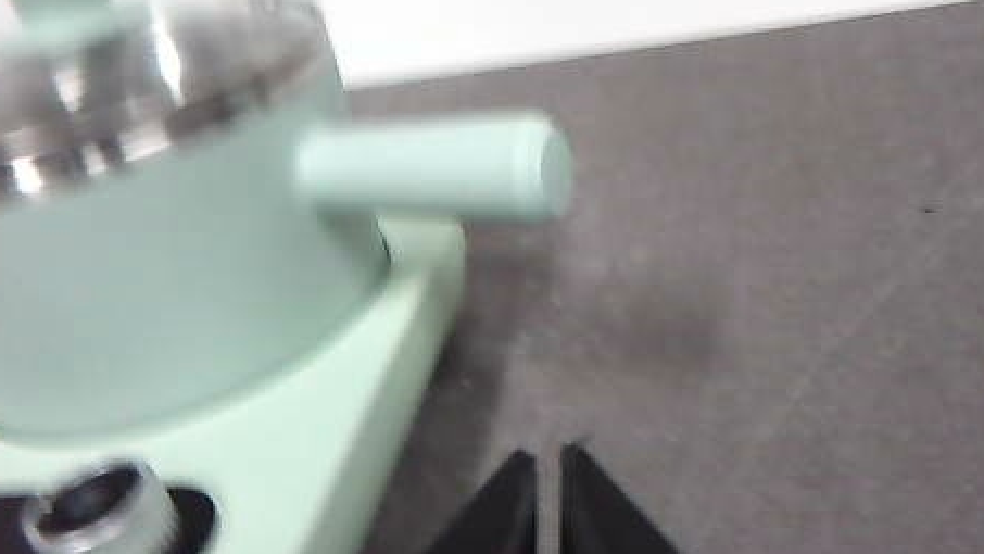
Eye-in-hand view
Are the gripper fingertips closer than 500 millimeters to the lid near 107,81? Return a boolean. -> true
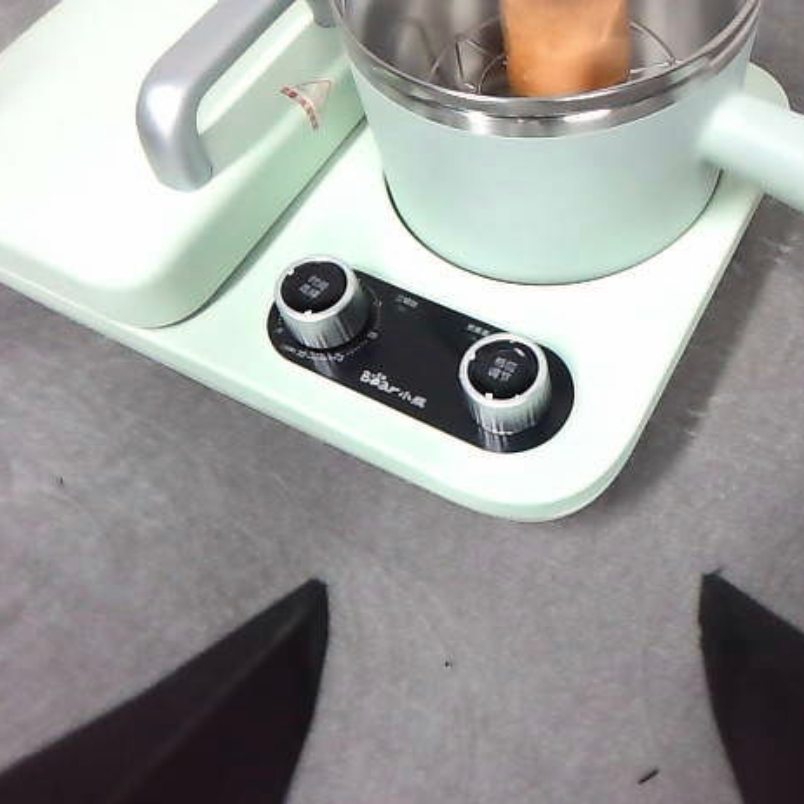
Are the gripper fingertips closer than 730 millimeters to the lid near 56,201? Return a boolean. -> true
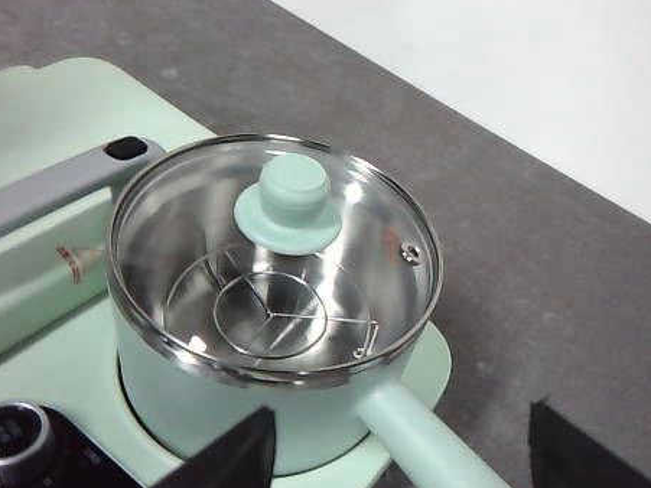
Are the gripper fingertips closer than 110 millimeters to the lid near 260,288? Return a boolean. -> false
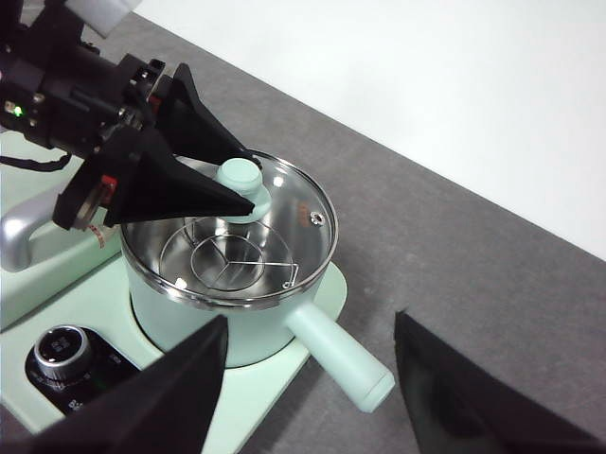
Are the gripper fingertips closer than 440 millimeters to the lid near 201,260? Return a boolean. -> true
